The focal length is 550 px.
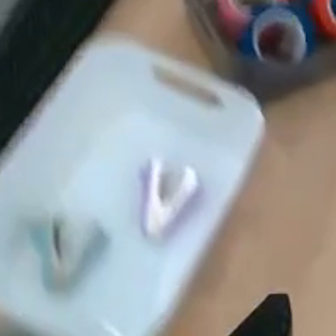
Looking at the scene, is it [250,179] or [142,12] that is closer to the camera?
[250,179]

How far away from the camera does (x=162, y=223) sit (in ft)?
1.39

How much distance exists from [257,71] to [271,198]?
9.8 cm

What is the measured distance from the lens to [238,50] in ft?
1.52

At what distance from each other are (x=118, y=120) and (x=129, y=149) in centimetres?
2.6

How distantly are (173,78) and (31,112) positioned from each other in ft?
0.42

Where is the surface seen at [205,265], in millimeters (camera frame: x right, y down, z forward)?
(28, 73, 408)

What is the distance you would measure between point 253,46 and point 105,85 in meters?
0.12

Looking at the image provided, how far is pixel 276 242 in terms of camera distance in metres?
0.41

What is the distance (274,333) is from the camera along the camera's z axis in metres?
0.08

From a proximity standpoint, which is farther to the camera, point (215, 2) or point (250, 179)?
point (215, 2)

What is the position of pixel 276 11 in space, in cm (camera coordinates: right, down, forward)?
(8.8, -12.6, 44.4)

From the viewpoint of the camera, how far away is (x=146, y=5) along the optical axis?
20.47 inches

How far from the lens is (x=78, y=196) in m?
0.44

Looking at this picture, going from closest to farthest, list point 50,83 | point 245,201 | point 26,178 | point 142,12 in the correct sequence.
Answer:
point 26,178 < point 245,201 < point 50,83 < point 142,12

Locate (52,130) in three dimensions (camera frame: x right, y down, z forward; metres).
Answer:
(-0.076, -0.024, 0.398)

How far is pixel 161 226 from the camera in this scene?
0.42m

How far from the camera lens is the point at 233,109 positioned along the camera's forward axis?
0.39 m

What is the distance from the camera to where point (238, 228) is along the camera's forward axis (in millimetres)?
417

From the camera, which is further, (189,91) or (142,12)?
(142,12)

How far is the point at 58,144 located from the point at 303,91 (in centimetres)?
20.5

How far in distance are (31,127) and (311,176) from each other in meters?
0.21

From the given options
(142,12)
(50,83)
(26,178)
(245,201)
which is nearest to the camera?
(26,178)
